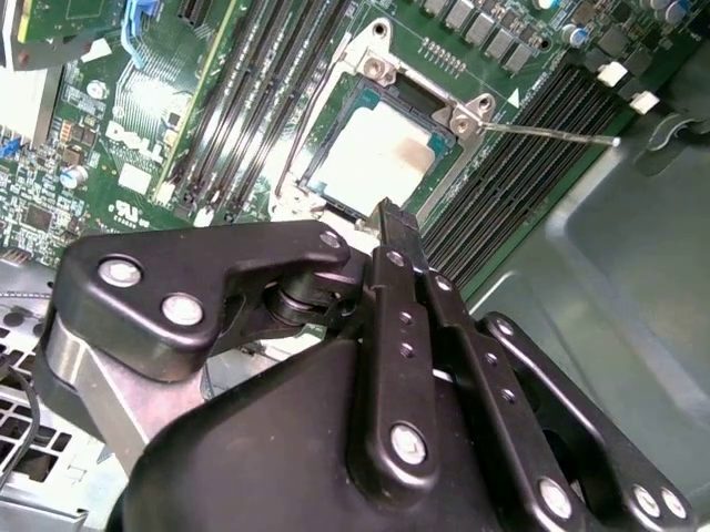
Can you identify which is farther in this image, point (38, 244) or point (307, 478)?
point (38, 244)

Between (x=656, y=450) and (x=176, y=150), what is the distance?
19.7 cm

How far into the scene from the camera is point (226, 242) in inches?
3.66

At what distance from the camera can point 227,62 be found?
18.0 centimetres

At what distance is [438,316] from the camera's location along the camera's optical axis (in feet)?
0.370

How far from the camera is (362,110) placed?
7.39 inches

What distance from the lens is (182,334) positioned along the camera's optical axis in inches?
2.61

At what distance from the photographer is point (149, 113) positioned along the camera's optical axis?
7.66 inches

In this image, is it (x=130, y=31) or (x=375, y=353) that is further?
(x=130, y=31)

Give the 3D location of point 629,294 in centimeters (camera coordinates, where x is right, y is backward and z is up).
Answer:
(10.6, -16.7, -1.2)

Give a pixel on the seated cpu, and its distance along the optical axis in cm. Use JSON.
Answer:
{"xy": [372, 159], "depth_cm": 19.8}

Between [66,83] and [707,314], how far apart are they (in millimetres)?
261

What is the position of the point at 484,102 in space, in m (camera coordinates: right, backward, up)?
(0.058, -0.195, 0.072)

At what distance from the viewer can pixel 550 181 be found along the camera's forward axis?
21.1 centimetres

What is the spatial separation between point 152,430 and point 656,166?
0.209 m

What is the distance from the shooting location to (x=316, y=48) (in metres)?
0.180

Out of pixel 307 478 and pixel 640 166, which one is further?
pixel 640 166

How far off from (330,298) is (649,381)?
0.112m
